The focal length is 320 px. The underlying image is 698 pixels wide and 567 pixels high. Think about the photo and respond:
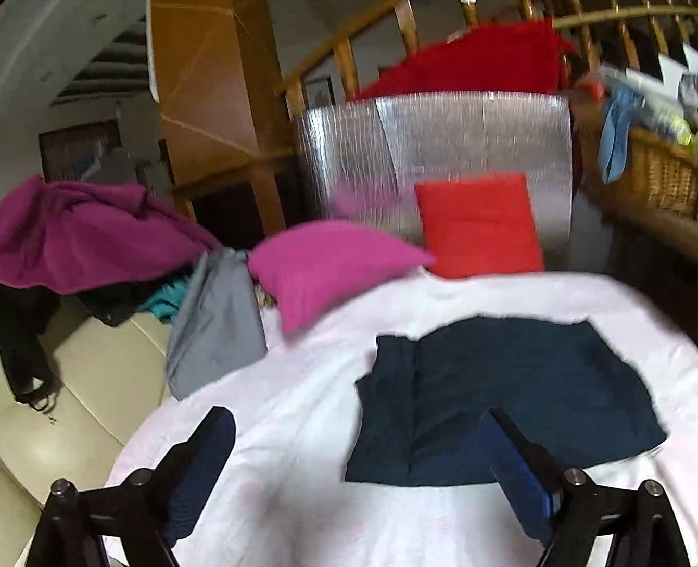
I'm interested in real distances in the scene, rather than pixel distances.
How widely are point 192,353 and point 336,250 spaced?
0.417m

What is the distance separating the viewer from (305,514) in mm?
332

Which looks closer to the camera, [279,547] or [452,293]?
[279,547]

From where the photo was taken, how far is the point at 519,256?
89.5cm

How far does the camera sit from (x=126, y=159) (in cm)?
329.8

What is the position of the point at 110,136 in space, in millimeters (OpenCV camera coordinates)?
(-3376, -2226, 3248)

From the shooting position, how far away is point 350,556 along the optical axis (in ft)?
0.886

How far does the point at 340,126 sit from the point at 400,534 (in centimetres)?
113.8

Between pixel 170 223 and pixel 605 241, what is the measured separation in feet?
5.083

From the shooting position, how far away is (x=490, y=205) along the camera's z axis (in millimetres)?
970

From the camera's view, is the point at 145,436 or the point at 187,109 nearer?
the point at 145,436

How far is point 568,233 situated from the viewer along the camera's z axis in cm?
100.5

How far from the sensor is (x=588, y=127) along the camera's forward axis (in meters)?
0.665

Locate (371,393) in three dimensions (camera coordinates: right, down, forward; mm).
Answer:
(34, 164, 456)

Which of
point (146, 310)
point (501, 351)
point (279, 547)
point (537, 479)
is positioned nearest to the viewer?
point (537, 479)

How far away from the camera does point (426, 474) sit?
1.050 ft

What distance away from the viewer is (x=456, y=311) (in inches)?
28.69

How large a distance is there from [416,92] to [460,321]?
83.9 cm

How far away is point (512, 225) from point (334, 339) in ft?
2.225

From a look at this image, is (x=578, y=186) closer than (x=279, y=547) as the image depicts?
No

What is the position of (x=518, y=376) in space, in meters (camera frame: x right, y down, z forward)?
(0.247, 0.129, 0.403)

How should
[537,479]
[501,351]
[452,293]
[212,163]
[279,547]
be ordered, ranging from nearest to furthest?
[537,479] < [279,547] < [501,351] < [452,293] < [212,163]

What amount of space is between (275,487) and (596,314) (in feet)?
2.506
